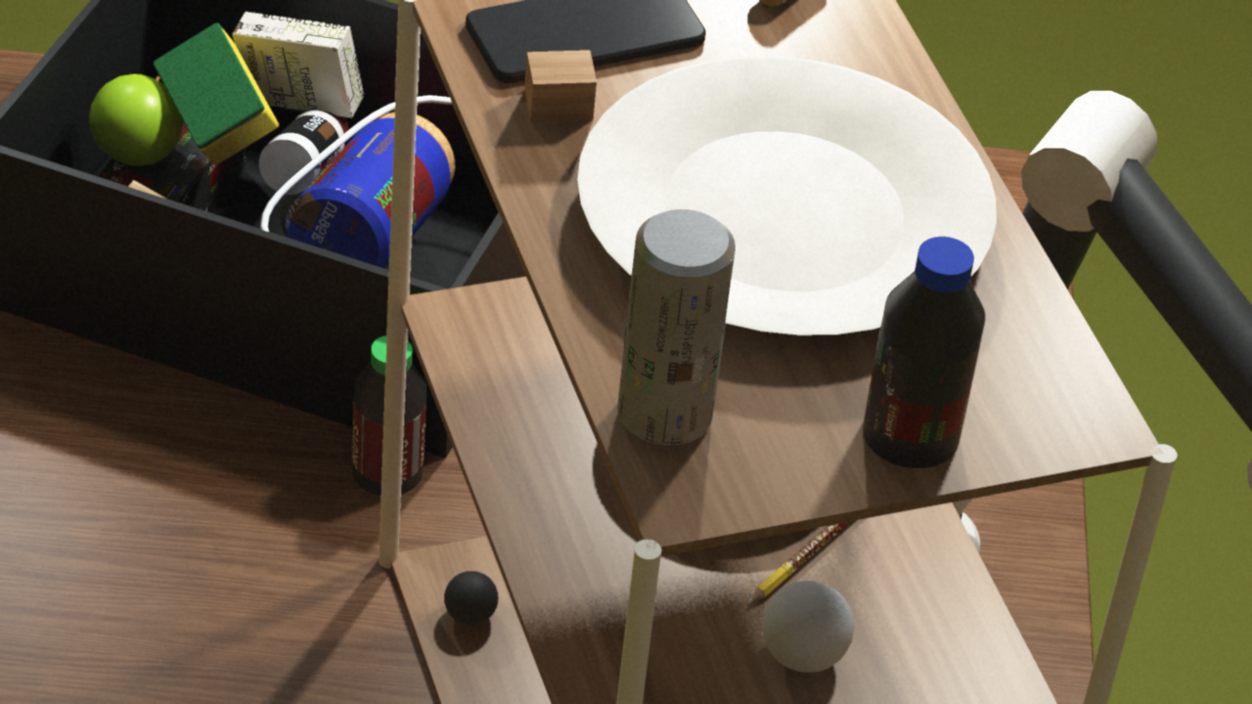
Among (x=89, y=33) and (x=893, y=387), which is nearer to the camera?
(x=893, y=387)

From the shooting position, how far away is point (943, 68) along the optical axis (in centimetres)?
408.2

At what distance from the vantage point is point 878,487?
1766mm

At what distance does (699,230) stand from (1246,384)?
0.491 metres

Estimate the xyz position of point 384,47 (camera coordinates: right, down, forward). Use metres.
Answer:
(-0.197, -0.249, 2.648)

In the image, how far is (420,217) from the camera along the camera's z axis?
251.4cm

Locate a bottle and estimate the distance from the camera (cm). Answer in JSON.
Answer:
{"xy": [925, 359], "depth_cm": 172.1}

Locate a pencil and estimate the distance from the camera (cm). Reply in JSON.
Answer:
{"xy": [796, 561], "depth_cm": 206.8}

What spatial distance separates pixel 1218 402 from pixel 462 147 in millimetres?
1303

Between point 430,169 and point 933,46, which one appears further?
point 933,46

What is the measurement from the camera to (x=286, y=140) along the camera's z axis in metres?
2.534

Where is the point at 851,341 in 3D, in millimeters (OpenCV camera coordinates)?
(129, -6, 1847)

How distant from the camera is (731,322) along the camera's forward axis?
182.2 cm

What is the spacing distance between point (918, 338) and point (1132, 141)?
1.494ft

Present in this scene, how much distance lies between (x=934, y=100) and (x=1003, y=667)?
357 mm

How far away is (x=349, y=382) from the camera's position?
2.480 metres

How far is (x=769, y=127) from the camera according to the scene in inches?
77.58

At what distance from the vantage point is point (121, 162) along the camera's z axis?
2.605 meters

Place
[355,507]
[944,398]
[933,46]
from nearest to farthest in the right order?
1. [944,398]
2. [355,507]
3. [933,46]
